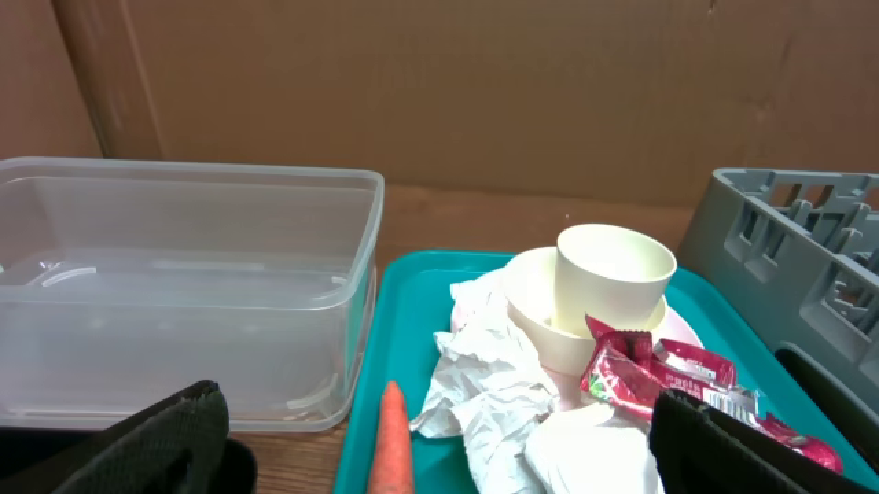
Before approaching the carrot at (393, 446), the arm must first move 3 cm left and 13 cm down.
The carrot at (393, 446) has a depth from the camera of 25 cm.
